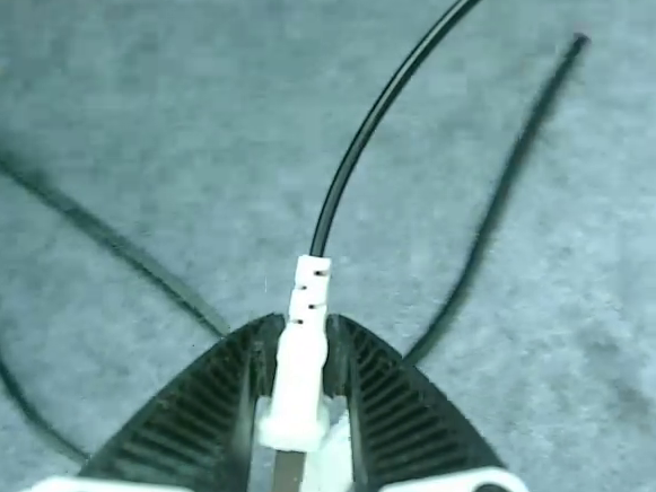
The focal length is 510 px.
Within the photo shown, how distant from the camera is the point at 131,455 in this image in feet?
0.269

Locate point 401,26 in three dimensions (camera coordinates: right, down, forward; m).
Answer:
(0.024, -0.071, 0.164)

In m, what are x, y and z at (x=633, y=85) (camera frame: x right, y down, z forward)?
(0.098, -0.052, 0.161)

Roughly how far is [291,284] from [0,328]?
0.104 m

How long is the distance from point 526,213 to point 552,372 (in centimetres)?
5.4

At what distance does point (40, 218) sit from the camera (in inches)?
6.95

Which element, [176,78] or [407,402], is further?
[176,78]

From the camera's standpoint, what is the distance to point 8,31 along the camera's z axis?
17.2 centimetres

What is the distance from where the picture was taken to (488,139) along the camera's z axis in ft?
0.542

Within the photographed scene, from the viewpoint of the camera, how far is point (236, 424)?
9.2 centimetres

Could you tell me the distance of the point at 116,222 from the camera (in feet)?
0.573

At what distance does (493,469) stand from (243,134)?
0.418 ft

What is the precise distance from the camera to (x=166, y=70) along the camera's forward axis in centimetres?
16.9

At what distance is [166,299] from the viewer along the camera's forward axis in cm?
17.6

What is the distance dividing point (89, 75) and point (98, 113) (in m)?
0.013

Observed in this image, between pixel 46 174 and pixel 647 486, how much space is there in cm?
23.1

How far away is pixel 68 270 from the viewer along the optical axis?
0.177 meters

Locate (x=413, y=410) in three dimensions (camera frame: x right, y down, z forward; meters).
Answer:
(0.016, 0.031, 0.096)

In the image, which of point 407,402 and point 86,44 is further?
point 86,44

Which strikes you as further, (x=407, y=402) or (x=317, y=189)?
(x=317, y=189)

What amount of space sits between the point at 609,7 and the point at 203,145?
5.43 inches
